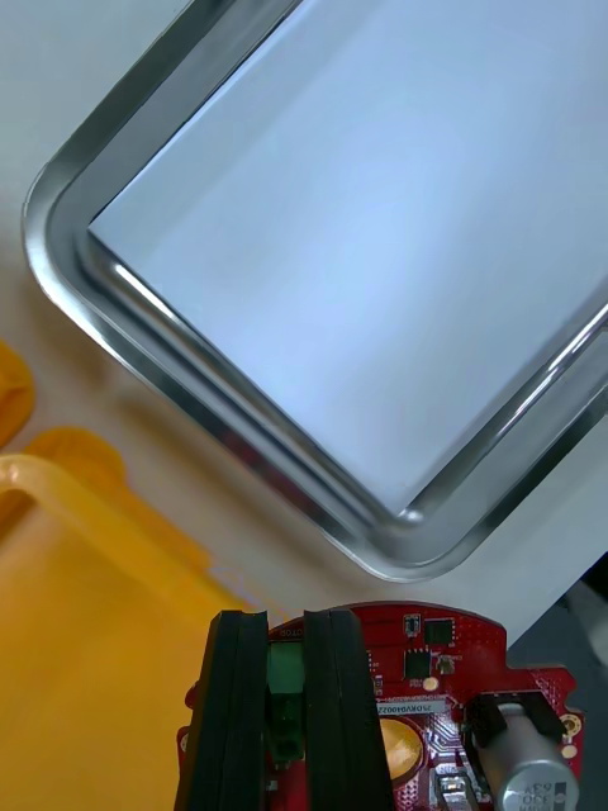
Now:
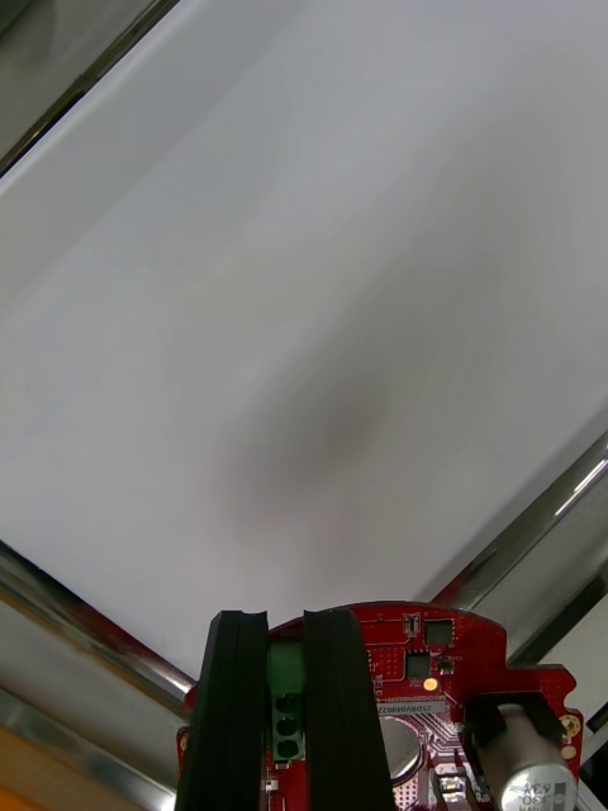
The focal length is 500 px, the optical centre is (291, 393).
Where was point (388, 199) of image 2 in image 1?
[467, 96]
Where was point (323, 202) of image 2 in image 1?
[423, 99]
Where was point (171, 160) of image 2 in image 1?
[325, 72]
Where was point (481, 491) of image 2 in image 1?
[540, 316]
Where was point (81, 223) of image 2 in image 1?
[267, 115]
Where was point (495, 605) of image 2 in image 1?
[555, 399]
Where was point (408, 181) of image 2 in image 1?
[481, 83]
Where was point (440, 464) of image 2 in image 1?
[508, 293]
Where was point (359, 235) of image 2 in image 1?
[448, 121]
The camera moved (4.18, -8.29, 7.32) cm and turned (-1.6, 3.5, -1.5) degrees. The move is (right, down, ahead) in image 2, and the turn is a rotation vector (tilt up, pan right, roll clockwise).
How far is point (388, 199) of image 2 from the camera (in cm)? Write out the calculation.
Match in image 1: (467, 96)
Lens distortion: small
Without the rotation = (467, 96) rotated by (1.6, -3.5, 1.5) degrees = (444, 87)
Shift in y = 87 − 199 = -112 px
Pixels from centre = 87 − 393 = -306 px
Depth = (focal length × move down − pixels from centre × move ahead) / shift = (500 × (-8.29) − (-306) × 7.32) / (-112) = (-4145 − (-2239.92)) / (-112) = -1905.08 / (-112) = 17.0 cm
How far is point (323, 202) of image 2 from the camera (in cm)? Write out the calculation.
Match in image 1: (423, 99)
Lens distortion: small
Without the rotation = (423, 99) rotated by (1.6, -3.5, 1.5) degrees = (401, 88)
Shift in y = 88 − 202 = -114 px
Pixels from centre = 88 − 393 = -305 px
Depth = (focal length × move down − pixels from centre × move ahead) / shift = (500 × (-8.29) − (-305) × 7.32) / (-114) = (-4145 − (-2232.6)) / (-114) = -1912.4 / (-114) = 16.8 cm
